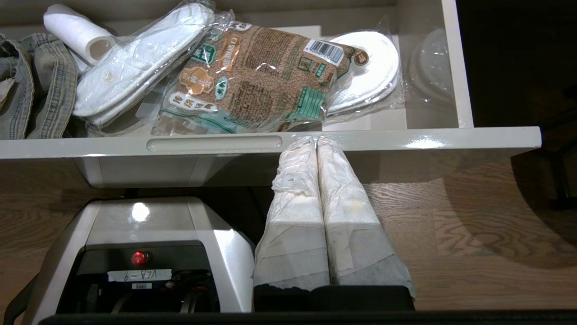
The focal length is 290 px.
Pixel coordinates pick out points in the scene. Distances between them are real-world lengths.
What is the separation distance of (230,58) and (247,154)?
0.243m

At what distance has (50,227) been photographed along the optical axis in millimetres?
860

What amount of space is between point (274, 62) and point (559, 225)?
931mm

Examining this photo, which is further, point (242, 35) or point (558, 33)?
point (558, 33)

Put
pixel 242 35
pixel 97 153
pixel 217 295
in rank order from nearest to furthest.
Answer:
pixel 97 153 → pixel 242 35 → pixel 217 295

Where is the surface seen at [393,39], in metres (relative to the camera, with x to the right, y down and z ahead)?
(0.176, -0.212, 0.488)

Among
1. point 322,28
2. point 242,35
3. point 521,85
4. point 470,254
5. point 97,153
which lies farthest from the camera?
point 521,85

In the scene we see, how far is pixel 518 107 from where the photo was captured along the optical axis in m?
0.857

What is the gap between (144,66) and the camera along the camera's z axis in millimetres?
433

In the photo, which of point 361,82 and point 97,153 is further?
point 361,82

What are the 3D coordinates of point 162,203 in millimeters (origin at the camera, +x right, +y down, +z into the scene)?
(-267, 82, 603)

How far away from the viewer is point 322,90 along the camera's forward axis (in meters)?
0.386

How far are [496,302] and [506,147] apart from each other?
74.6 cm

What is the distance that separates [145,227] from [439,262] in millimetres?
738

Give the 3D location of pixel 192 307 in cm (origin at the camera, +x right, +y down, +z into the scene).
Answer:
(-19.0, 27.7, 55.7)

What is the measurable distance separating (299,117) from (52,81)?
38.1cm

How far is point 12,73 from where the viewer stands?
448mm

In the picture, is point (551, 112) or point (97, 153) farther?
point (551, 112)

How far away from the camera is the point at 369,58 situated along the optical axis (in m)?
0.431

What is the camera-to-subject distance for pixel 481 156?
266 mm

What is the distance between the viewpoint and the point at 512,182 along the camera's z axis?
0.816 m

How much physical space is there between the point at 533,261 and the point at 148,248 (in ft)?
3.221

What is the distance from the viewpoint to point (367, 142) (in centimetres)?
24.8
